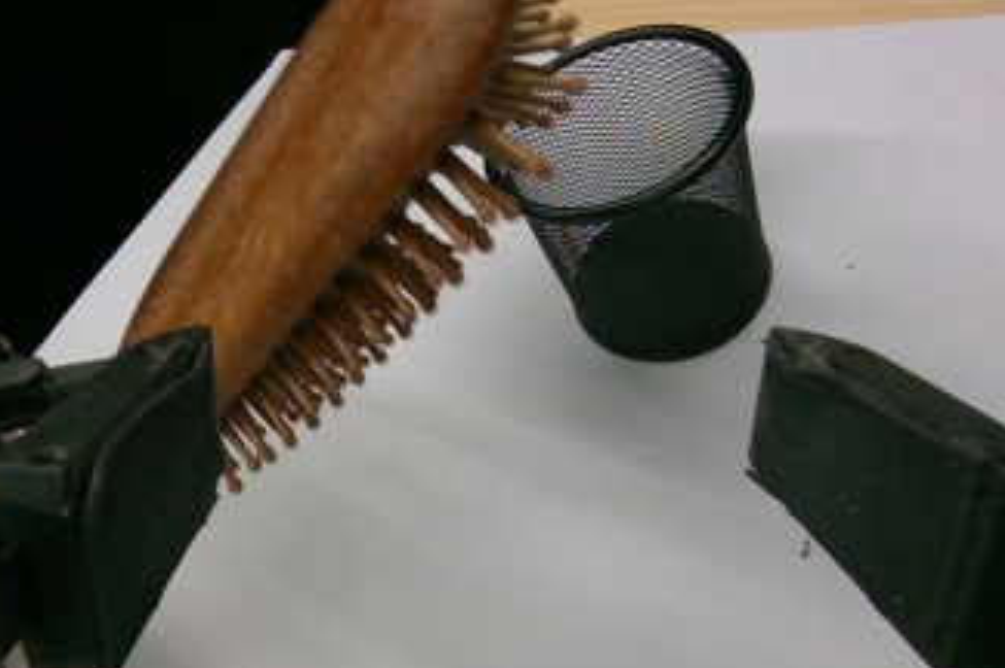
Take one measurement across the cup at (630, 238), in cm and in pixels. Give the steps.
True size ≈ 12.6 cm
Edge pixels: (610, 36), (643, 359)
Apparent size = √((643 - 610)² + (359 - 36)²) = 325 px
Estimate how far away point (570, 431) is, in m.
0.278
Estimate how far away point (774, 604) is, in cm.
21.2
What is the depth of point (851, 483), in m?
0.077
